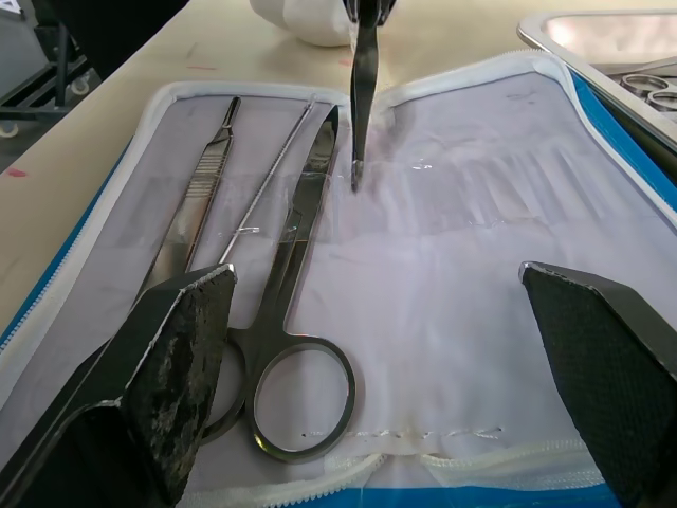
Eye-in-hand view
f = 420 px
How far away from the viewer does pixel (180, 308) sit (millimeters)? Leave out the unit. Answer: 70
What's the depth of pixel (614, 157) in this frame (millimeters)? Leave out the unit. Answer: 129
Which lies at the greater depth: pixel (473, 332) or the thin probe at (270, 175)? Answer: thin probe at (270, 175)
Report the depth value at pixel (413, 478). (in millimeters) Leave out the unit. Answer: 75
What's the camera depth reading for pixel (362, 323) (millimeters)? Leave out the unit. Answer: 100
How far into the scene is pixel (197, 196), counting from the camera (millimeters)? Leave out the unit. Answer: 130
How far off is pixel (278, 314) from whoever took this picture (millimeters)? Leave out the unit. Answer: 100
